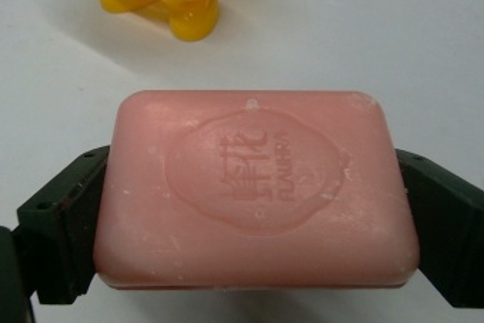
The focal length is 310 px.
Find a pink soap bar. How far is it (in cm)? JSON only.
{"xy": [256, 195], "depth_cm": 7.3}
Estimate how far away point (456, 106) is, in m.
0.164
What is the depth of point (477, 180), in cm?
14.3
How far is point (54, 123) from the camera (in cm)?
16.9
